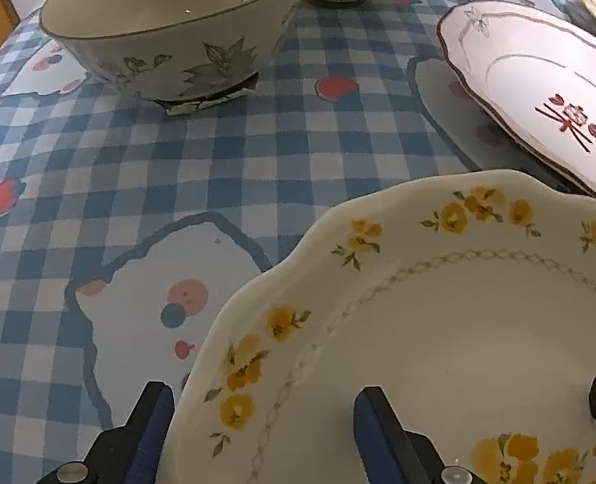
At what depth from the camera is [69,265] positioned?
0.158 m

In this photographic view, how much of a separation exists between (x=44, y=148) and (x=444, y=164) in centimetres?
20.4

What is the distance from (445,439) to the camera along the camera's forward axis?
0.392 feet

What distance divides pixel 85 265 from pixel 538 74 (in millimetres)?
277

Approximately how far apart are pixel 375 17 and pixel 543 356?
0.237 meters

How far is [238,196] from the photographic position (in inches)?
6.90

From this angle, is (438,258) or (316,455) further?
(438,258)

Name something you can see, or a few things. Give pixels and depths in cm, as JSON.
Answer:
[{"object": "yellow-flowered plate", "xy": [463, 326], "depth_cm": 13.5}, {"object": "grey floral bowls", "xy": [175, 11], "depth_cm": 19.9}]

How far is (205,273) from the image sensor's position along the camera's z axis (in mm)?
157

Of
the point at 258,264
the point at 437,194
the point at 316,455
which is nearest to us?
the point at 316,455

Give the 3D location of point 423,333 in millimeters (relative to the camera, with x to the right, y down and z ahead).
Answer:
(42, 29, 133)

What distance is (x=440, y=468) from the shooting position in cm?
7.5

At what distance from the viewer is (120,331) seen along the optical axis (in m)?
0.144

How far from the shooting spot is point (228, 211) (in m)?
0.171

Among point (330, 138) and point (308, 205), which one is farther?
point (330, 138)

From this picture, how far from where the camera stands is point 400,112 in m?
0.204

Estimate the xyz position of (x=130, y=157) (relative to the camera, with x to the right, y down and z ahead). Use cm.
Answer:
(-7.9, -4.2, 18.8)

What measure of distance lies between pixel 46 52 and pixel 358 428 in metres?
0.313
